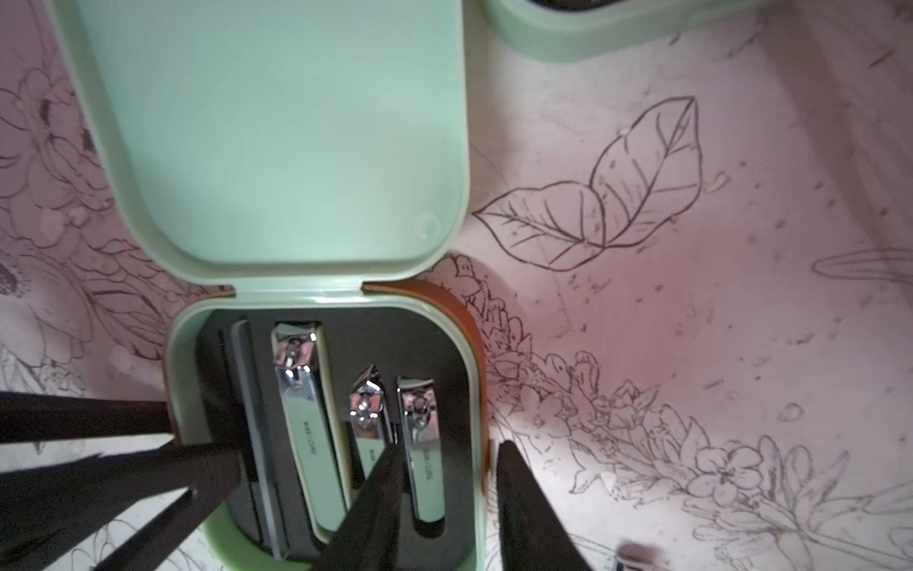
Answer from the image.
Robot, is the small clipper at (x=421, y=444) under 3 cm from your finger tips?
yes

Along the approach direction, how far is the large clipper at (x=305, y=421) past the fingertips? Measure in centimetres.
About 1.4 cm along the axis.

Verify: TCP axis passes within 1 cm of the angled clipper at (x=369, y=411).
no

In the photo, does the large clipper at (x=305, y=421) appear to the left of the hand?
yes

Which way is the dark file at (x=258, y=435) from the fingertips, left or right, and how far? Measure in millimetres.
About 69 mm to the left, I think.

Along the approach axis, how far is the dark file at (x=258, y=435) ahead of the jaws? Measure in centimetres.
Roughly 1.6 cm ahead of the tips.

